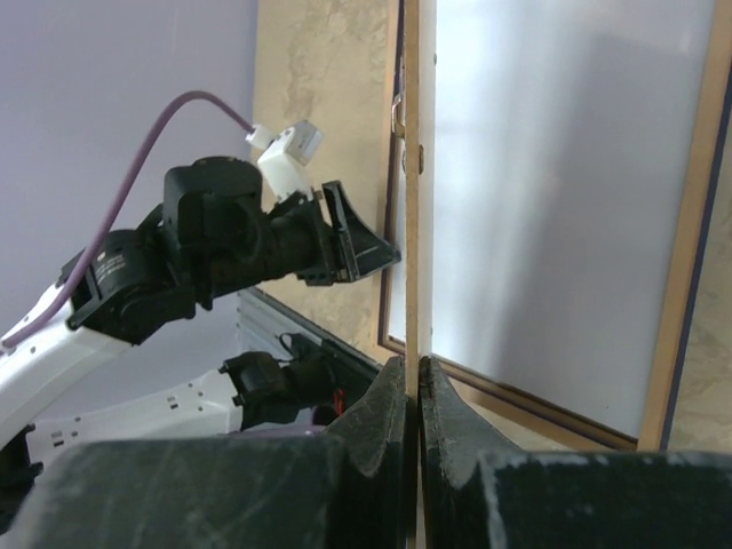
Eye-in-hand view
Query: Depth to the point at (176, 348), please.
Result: 87.7 centimeters
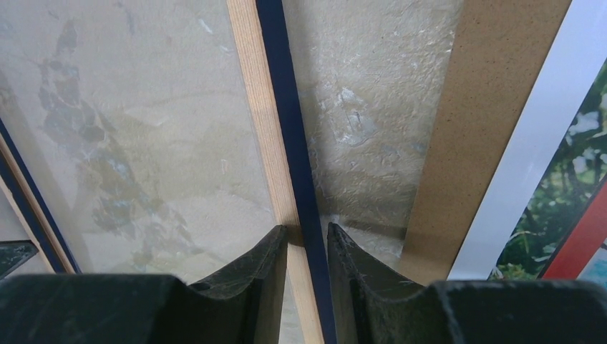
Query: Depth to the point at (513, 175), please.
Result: 10.9 centimeters
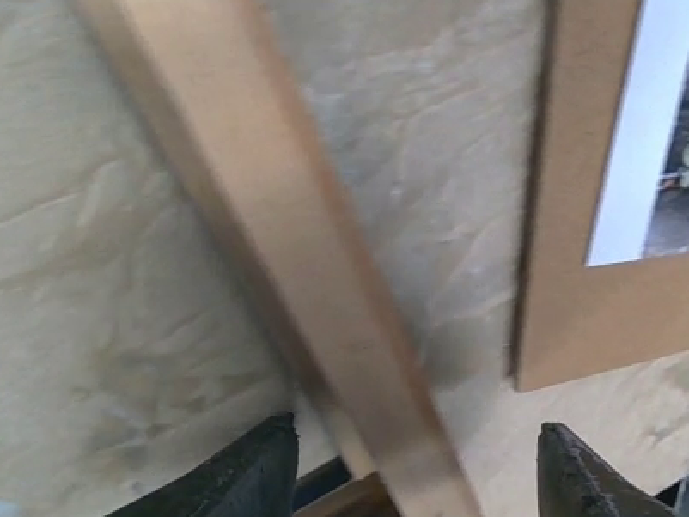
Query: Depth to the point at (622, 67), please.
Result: 13.6 centimeters
